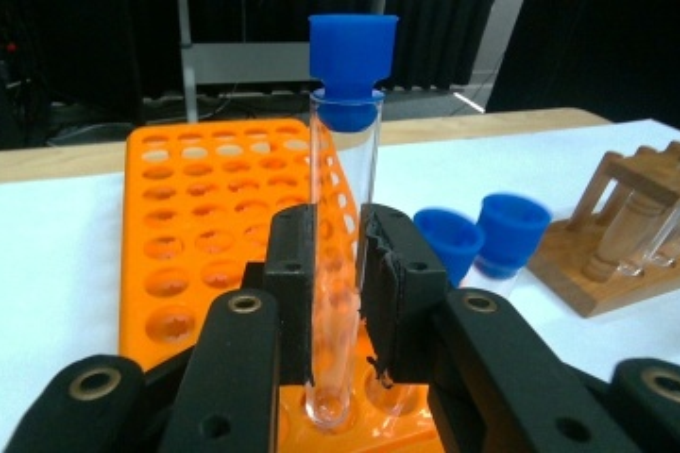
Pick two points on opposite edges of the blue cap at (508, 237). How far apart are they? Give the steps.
Physical size ~ 1.9 cm
Endpoints: (500, 267), (521, 196)
Size in pixels = sqrt((521 - 500)**2 + (267 - 196)**2) = 74 px
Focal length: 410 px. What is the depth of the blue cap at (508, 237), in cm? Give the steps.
Depth = focal length * physical size / size in pixels = 410 * 1.9 / 74 = 10.5 cm
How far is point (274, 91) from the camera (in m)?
2.198
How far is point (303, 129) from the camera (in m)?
0.298
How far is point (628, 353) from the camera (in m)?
0.215
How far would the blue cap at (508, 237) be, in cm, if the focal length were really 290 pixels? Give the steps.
Depth = focal length * physical size / size in pixels = 290 * 1.9 / 74 = 7.4 cm
